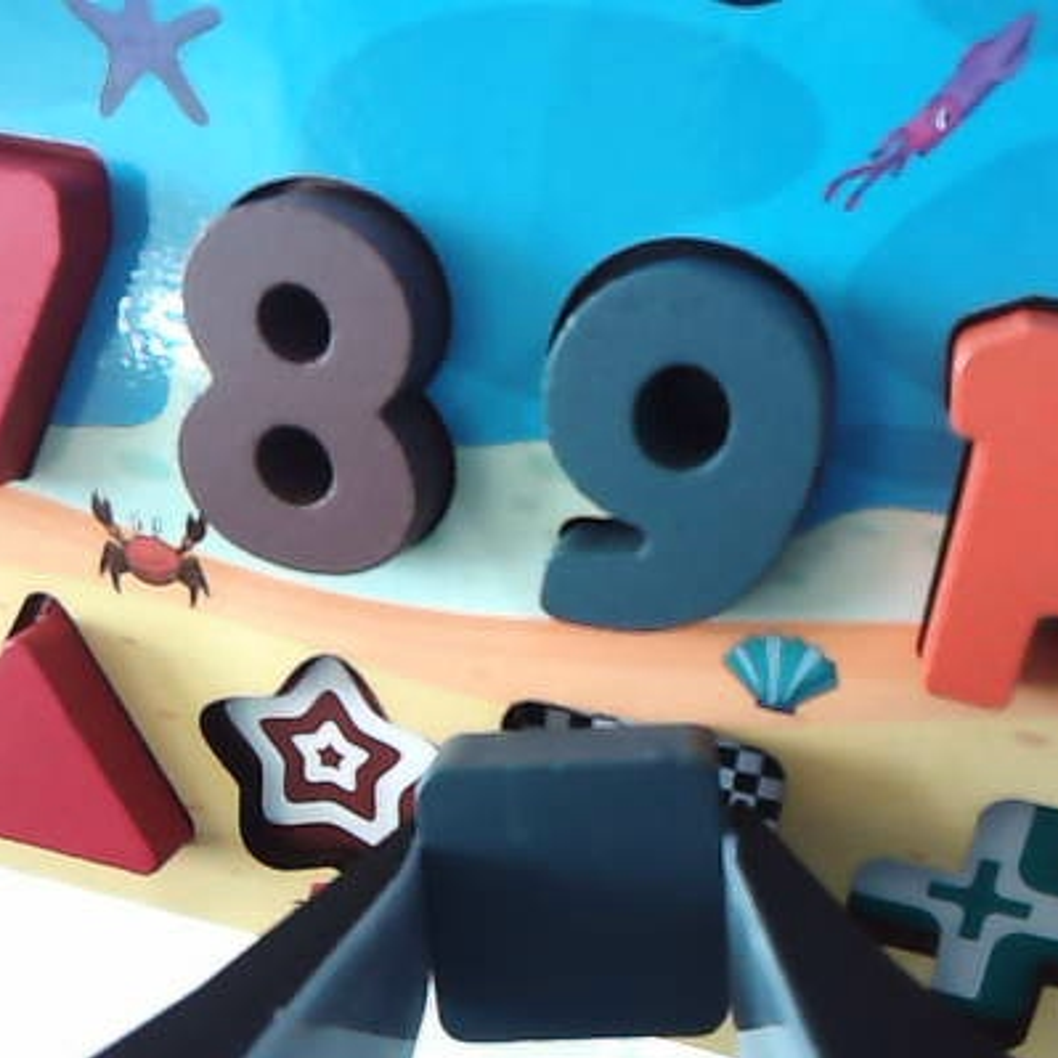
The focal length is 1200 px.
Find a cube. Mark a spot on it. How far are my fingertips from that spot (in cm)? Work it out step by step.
Where the fingertips would meet: at (576, 847), depth ≈ 13.7 cm
Cube: at (576, 881), depth ≈ 12.5 cm
Forward = object depth − fingertip depth = 12.5 − 13.7 = -1.2 cm
Right of the fingertips ≈ 0.1 cm
Down from the fingertips ≈ 0.2 cm
Distance = √(forward² + right² + down²) = √((-1.2)² + 0.1² + 0.2²) = 1.2 cm
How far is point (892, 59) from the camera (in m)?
0.11
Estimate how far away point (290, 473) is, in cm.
13.1
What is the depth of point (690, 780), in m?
0.12
